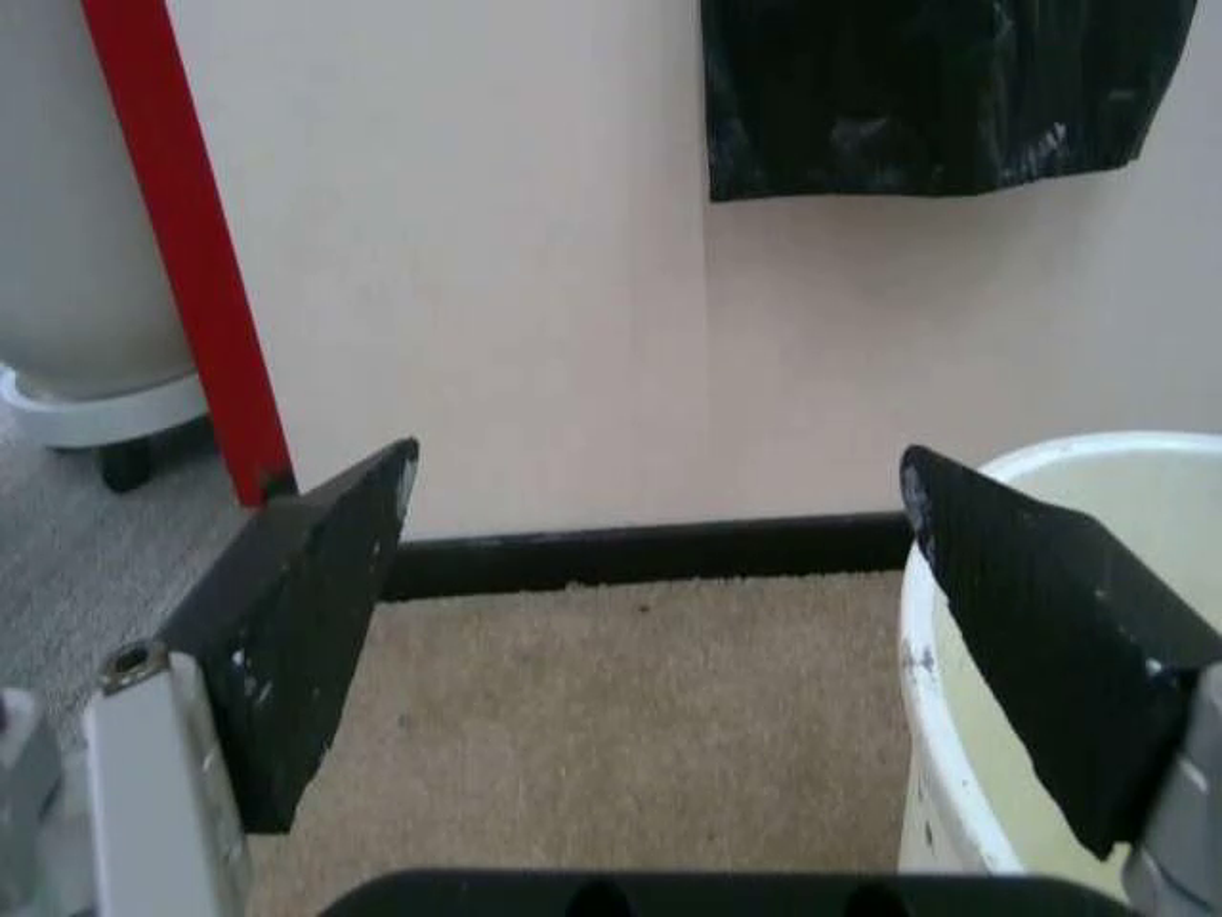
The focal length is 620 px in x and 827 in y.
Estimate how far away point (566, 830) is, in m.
0.47
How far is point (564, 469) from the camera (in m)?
0.59
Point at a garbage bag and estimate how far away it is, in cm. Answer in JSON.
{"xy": [833, 96], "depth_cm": 40.7}
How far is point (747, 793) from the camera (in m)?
0.48
